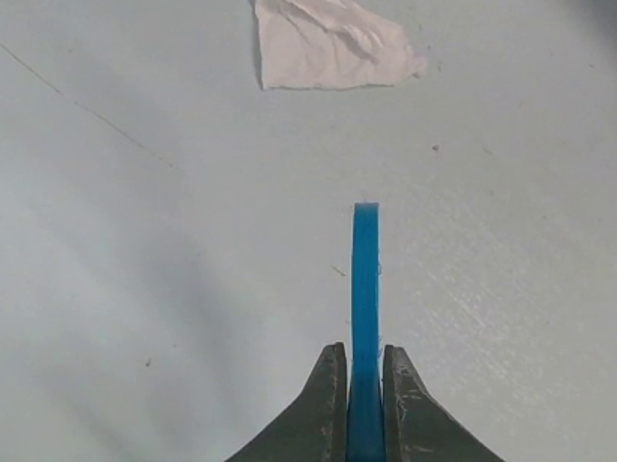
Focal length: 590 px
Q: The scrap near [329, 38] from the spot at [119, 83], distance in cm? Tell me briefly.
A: approx 13.2 cm
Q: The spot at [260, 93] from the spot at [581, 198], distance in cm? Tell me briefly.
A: approx 22.5 cm
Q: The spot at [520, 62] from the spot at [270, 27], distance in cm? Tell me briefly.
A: approx 17.3 cm
